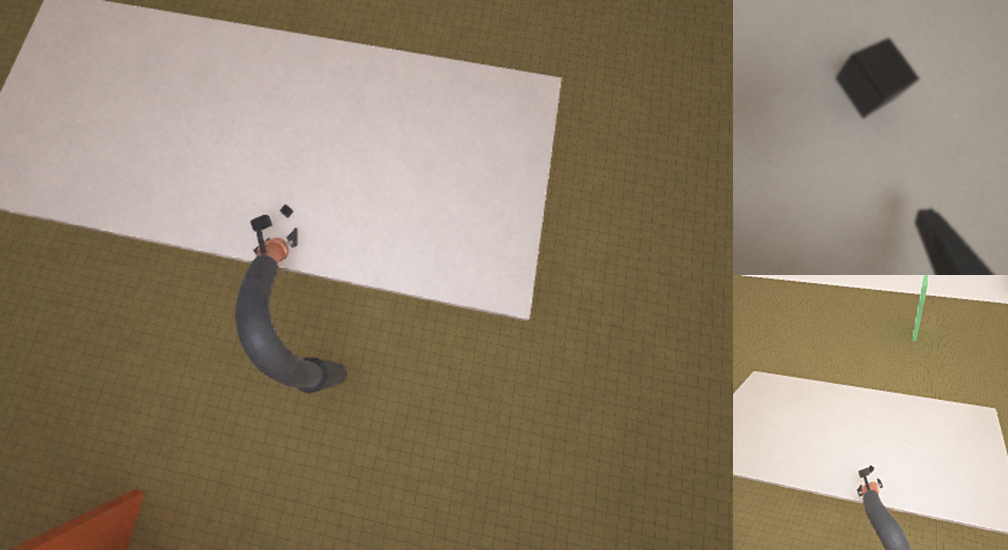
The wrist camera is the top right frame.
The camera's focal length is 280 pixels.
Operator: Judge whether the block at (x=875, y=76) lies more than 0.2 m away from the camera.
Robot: No
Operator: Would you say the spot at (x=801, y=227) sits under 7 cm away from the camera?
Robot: No
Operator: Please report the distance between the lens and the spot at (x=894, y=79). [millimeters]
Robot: Roughly 119 mm
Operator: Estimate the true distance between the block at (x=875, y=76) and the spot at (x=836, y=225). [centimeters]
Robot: Roughly 6.7 cm
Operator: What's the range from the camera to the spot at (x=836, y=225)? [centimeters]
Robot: Roughly 11.7 cm
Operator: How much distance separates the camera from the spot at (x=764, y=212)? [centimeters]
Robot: Roughly 10.5 cm
